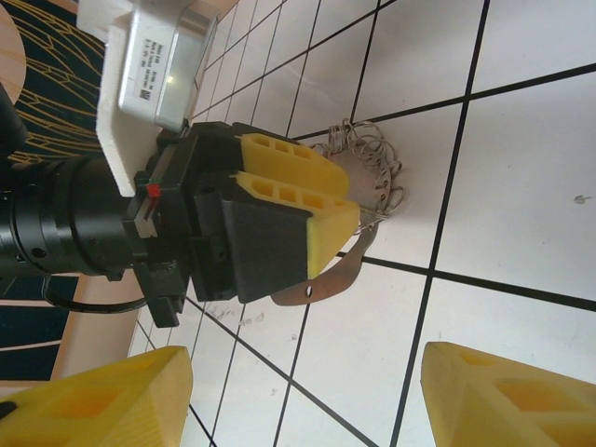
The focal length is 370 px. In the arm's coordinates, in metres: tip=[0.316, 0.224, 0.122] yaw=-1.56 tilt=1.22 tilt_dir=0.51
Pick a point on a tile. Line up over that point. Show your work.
Tile: at (520, 218)
Where the gripper would land: (520, 384)
Error right in the image ≈ 0.022 m
Error up in the image ≈ 0.068 m
Image right, in the arm's axes = (cos(yaw), sin(yaw)) = (cos(-1.56), sin(-1.56)) = (0.011, -1.000)
Image up, in the arm's axes = (-sin(yaw), cos(yaw)) = (1.000, 0.011)
Move = error right × image right + error up × image up = 0.022 × (0.011, -1.000) + 0.068 × (1.000, 0.011) = (0.068, -0.021) m
Target = tip + move = (0.316, 0.224) + (0.068, -0.021) = (0.384, 0.203) m
Length of the move = √(0.068² + (-0.021)²) = 0.071 m
Already lined up (within 0.02 m)? 0.071 ≥ 0.02, so no
